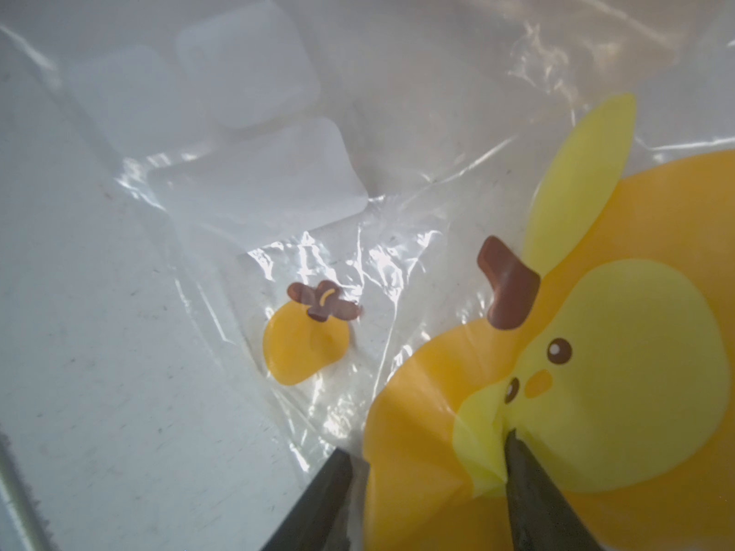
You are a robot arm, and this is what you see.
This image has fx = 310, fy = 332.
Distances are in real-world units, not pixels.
The spot at (x=238, y=340) and the spot at (x=316, y=364) sit about thirty millimetres from each other.
The actual distance between the spot at (x=229, y=396) and the spot at (x=455, y=207) is close to ninety-four millimetres.
From the lens, the spot at (x=239, y=432) is about one hundred eight millimetres away.
The spot at (x=316, y=364) has a depth from the camera of ninety-nine millimetres.
The camera is separated from the spot at (x=390, y=164) by ninety-six millimetres.
From the lens, the spot at (x=238, y=340) is about one hundred nine millimetres away.
The direct distance between the spot at (x=390, y=164) and the spot at (x=239, y=432) works out to ninety-six millimetres.
